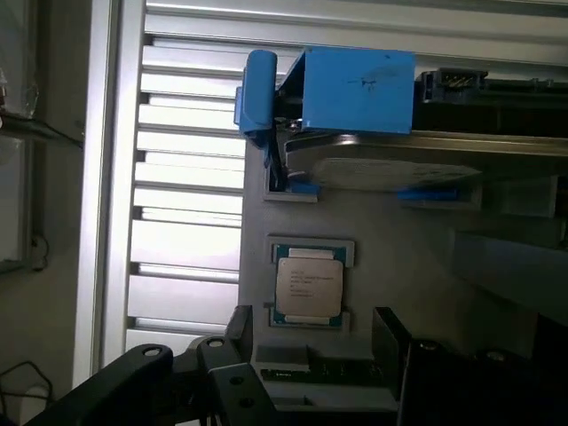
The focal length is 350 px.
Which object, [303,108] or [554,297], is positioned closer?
[303,108]

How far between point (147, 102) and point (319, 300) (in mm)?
180

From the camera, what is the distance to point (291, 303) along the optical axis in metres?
0.23

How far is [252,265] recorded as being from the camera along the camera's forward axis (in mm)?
238

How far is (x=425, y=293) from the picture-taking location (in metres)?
0.24

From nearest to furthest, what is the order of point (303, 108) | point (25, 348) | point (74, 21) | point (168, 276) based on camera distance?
1. point (303, 108)
2. point (168, 276)
3. point (74, 21)
4. point (25, 348)

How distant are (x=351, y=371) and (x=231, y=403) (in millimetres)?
177

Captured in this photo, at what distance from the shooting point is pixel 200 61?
0.788ft

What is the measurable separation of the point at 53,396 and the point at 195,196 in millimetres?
1250

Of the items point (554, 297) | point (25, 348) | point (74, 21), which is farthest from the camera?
point (25, 348)

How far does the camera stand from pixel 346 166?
13.2cm

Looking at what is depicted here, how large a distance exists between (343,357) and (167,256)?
0.464 ft

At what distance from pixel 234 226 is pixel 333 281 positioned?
0.08 meters

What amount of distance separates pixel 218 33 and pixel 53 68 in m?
1.07

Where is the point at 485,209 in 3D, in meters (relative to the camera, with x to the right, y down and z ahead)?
(0.136, -0.006, 0.233)

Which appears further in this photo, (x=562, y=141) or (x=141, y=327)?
(x=141, y=327)

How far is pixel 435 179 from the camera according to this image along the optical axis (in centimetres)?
16.0

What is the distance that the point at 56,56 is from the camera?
1.03 m

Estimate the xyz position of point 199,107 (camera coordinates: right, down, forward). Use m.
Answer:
(-0.058, -0.076, 0.242)

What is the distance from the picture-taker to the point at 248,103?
7.7cm

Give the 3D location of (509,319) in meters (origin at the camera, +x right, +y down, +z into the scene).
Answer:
(0.153, 0.069, 0.234)

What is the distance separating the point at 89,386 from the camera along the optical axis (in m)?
0.08

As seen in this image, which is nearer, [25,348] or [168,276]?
[168,276]
